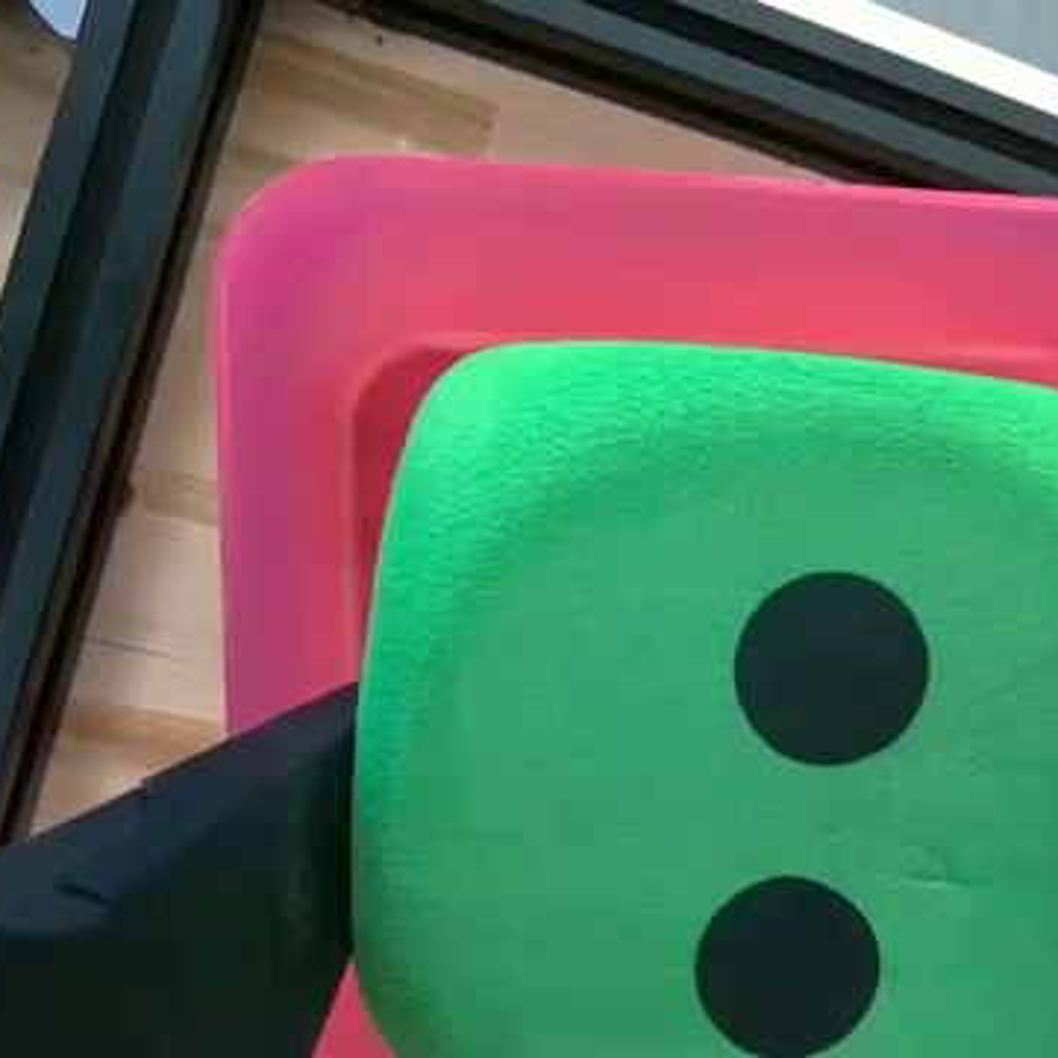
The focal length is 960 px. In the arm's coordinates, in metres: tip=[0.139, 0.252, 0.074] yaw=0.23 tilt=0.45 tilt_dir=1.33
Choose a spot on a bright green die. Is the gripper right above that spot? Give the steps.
Bright green die: at (783, 677)
Where the gripper would land: (759, 703)
Offset right in the image ~ -0.006 m, after correcting for the viewing angle (in raw pixels, the point is right of the landing spot)
Offset up in the image ~ 0.005 m
Image right, in the arm's axes = (cos(yaw), sin(yaw)) = (cos(0.23), sin(0.23)) = (0.974, 0.228)
Image up, in the arm's axes = (-sin(yaw), cos(yaw)) = (-0.228, 0.974)
Move = offset right * image right + offset up * image up = -0.006 * (0.974, 0.228) + 0.005 * (-0.228, 0.974) = (-0.007, 0.004) m
Goal = tip + move = (0.139, 0.252) + (-0.007, 0.004) = (0.132, 0.256) m
Distance to move = sqrt((-0.007)**2 + 0.004**2) = 0.008 m
Lined up (within 0.02 m)? 0.008 < 0.02, so yes
